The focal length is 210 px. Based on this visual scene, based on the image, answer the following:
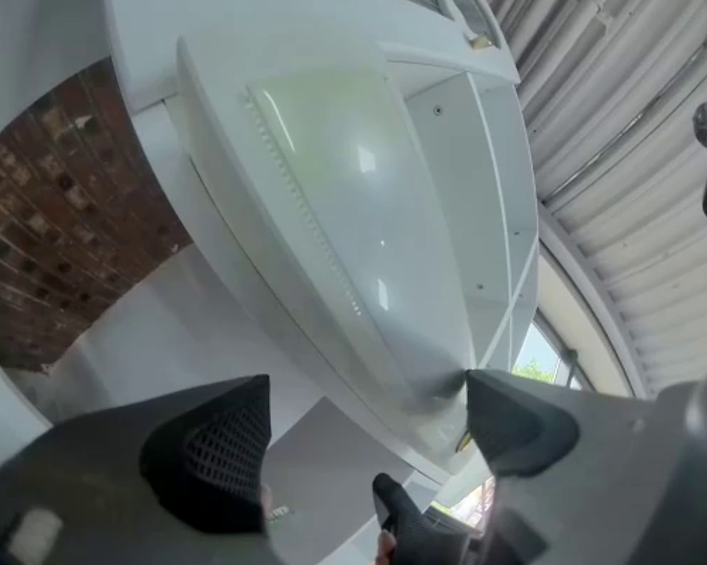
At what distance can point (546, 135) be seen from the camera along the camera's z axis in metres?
0.821

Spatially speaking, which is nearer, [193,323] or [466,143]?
[466,143]

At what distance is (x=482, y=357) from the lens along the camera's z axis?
0.968ft

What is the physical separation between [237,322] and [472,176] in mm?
700

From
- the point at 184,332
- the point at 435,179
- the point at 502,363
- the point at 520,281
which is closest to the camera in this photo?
the point at 435,179

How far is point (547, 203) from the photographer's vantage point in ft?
3.556

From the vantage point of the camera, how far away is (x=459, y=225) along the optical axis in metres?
0.323

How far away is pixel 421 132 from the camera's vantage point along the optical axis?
26.1 centimetres

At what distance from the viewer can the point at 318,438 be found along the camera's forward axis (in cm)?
32.6

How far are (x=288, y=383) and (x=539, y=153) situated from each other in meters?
1.746

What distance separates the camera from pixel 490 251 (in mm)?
308

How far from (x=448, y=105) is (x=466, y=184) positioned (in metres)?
0.114

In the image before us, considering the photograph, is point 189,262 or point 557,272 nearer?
point 189,262

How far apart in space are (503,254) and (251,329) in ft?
2.215

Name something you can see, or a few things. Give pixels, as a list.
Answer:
- slab (359, 197)

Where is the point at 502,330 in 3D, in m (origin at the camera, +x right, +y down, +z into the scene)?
(0.267, 0.092, 0.337)

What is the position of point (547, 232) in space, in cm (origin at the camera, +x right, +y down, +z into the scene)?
(122.4, -29.0, 103.4)

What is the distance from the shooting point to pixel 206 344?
575 mm
